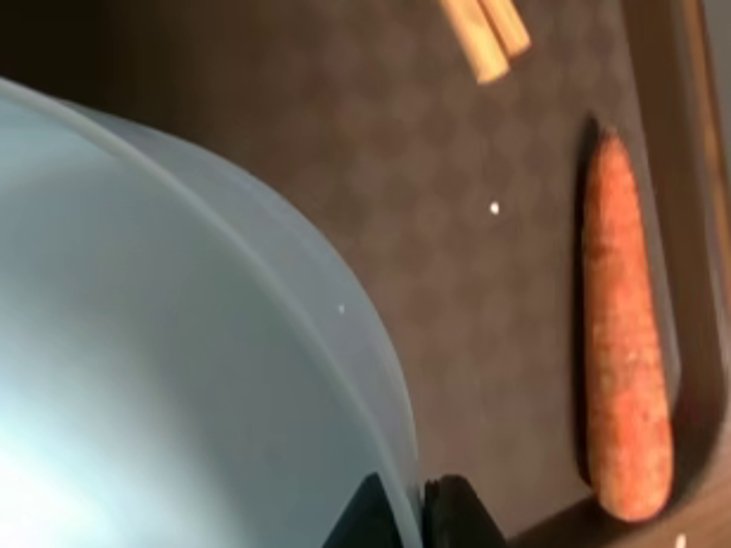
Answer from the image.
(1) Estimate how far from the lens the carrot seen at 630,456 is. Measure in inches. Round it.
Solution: Looks like 10 inches.
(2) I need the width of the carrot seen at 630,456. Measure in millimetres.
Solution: Something like 21 millimetres.
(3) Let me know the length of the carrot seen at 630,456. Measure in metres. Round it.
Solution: Looks like 0.12 metres.
